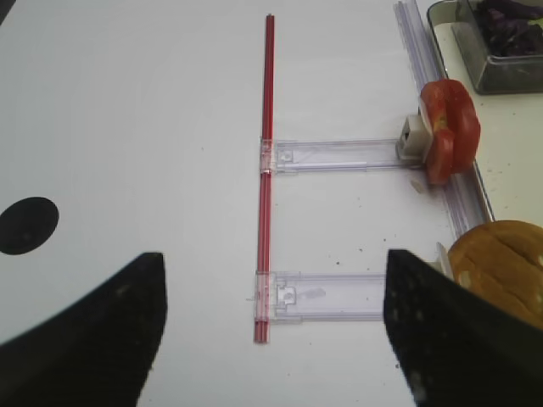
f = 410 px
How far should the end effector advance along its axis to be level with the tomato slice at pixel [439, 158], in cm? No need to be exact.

Looks like 22 centimetres.

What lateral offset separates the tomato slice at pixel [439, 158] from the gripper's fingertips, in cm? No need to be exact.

Should be 14 centimetres right.

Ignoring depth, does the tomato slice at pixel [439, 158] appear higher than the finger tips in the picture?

Yes.

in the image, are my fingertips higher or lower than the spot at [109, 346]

In the image, the fingertips appear higher than the spot at [109, 346].

